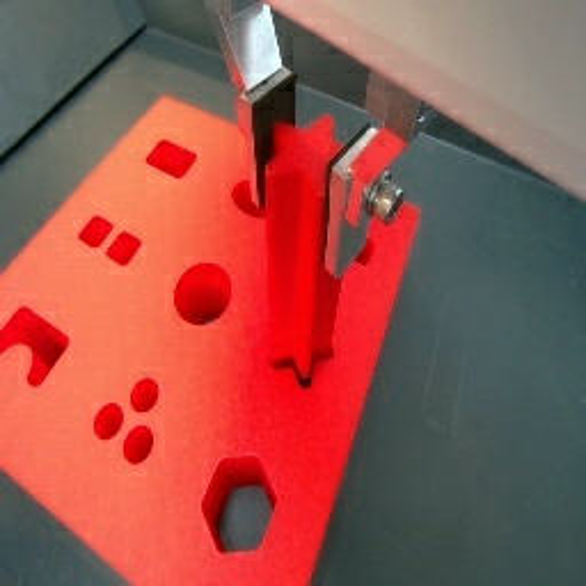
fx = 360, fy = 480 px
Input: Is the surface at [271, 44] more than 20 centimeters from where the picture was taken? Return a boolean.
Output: false
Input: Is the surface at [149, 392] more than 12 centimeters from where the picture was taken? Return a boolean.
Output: true
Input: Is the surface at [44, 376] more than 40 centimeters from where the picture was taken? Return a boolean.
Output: false
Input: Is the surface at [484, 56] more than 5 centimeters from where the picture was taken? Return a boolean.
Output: true
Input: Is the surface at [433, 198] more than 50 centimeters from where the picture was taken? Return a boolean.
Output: false
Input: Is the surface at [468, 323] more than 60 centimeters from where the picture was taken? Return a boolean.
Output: false
